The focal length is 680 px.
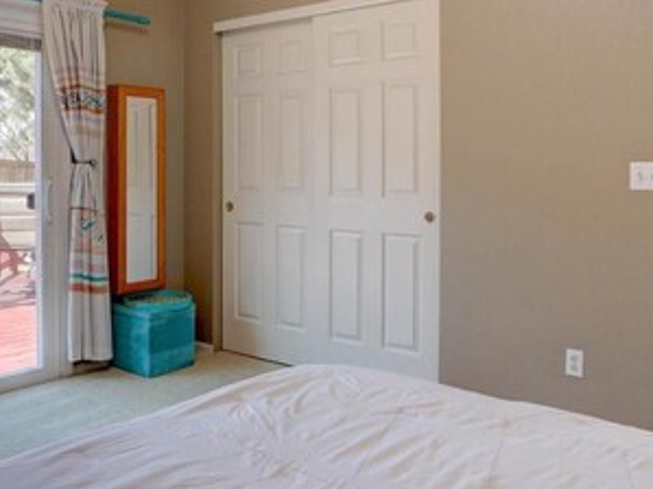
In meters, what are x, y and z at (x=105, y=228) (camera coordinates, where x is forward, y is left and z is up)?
(3.85, 1.30, 0.10)

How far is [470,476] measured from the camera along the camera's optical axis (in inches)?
53.0

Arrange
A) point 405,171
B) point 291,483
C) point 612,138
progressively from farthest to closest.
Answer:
point 405,171 → point 612,138 → point 291,483

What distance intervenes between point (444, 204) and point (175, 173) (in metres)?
1.83

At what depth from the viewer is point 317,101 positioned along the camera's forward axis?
12.9 ft

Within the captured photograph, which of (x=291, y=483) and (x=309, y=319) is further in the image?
(x=309, y=319)

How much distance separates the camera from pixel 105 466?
4.27 feet

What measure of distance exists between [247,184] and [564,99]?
1.92 m

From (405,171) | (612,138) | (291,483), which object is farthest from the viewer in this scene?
(405,171)

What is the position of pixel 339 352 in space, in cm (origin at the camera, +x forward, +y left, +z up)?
(403, -5, -60)

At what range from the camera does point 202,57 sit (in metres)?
4.29

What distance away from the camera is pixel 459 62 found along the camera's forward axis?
3405 millimetres

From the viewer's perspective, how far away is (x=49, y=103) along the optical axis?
11.6 feet

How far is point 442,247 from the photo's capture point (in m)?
3.57

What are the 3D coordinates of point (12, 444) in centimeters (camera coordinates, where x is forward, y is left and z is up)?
(287, 137, -86)

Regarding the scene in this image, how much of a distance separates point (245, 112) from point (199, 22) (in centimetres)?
70

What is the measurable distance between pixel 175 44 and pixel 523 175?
237 centimetres

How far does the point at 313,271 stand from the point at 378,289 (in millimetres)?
430

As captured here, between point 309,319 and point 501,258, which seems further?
point 309,319

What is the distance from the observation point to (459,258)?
3.53 m

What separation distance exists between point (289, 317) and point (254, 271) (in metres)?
0.37

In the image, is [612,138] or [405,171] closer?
[612,138]

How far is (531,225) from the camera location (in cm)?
334
